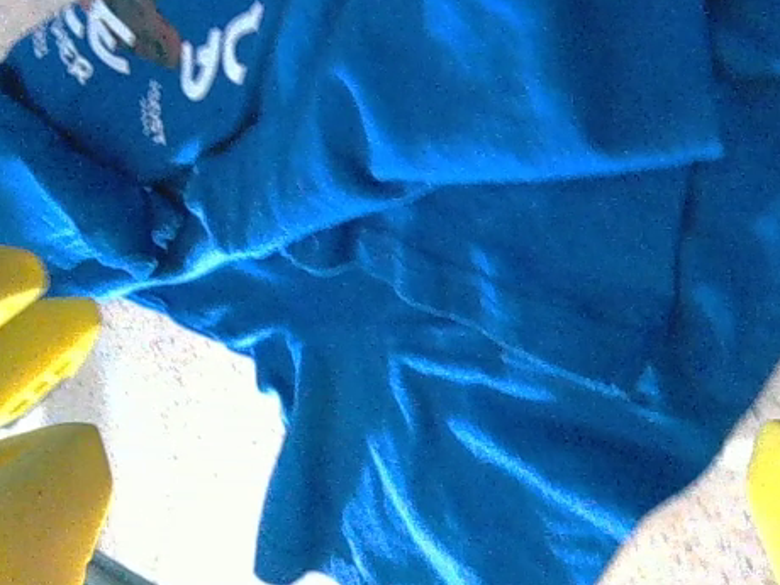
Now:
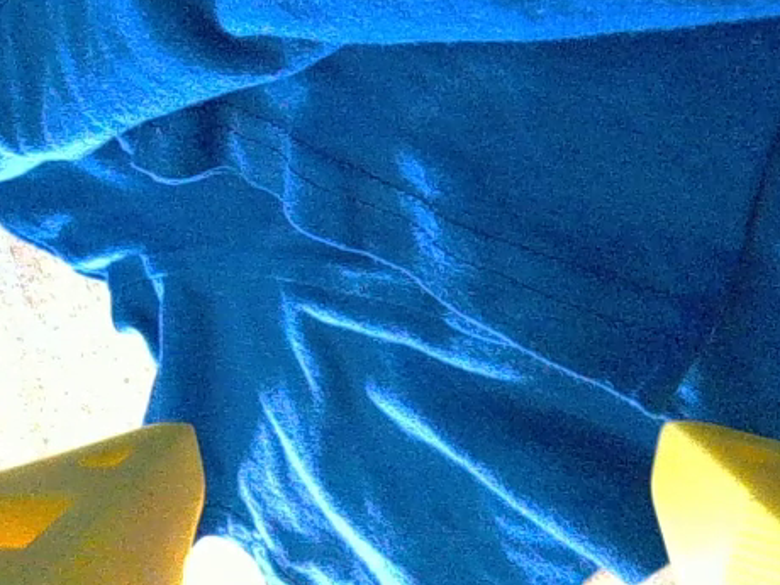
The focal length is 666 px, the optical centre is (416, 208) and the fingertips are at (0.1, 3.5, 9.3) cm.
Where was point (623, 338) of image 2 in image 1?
[608, 353]
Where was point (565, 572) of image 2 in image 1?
[594, 558]
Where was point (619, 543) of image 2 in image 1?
[628, 514]
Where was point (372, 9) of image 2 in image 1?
[459, 165]
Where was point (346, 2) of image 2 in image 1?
[445, 162]
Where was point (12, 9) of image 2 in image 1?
[237, 165]
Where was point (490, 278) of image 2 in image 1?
[528, 323]
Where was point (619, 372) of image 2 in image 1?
[608, 375]
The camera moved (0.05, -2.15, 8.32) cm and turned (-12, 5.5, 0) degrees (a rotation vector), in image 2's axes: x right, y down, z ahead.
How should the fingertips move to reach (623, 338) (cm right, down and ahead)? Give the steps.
In image 1: (608, 353)
Lens distortion: small
Corrected for the turn = (608, 353) rotated by (12, -5.5, 0) degrees = (537, 210)
Parallax in y = 210 - 338 = -128 px
Pixels from centre = 210 - 208 = 2 px
Depth = (focal length * move down - pixels from centre * move ahead) / parallax = (666 * (-2.15) - 2 * 8.32) / (-128) = (-1431.9 - 16.64) / (-128) = -1448.54 / (-128) = 11.3 cm
Right of the camera = (x - centre x) * depth / focal length = (623 - 416) * 11.3 / 666 = 3.5 cm
Down from the camera = (y - centre y) * depth / focal length = (338 - 208) * 11.3 / 666 = 2.2 cm
From the fingertips = (right, down, depth) - fingertips = (3.5, 2.2, 11.3) - (0.1, 3.5, 9.3) = (3.4, -1.3, 2.0) cm
Between the fingers? no
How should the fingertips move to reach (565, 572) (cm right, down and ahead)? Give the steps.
In image 1: (594, 558)
Lens distortion: small
Corrected for the turn = (594, 558) rotated by (12, -5.5, 0) degrees = (516, 391)
Parallax in y = 391 - 572 = -181 px
Pixels from centre = 391 - 208 = 183 px
Depth = (focal length * move down - pixels from centre * move ahead) / parallax = (666 * (-2.15) - 183 * 8.32) / (-181) = (-1431.9 - 1522.56) / (-181) = -2954.46 / (-181) = 16.3 cm
Right of the camera = (x - centre x) * depth / focal length = (565 - 416) * 16.3 / 666 = 3.6 cm
Down from the camera = (y - centre y) * depth / focal length = (572 - 208) * 16.3 / 666 = 8.9 cm
From the fingertips = (right, down, depth) - fingertips = (3.6, 8.9, 16.3) - (0.1, 3.5, 9.3) = (3.5, 5.4, 7.0) cm
Between the fingers? no
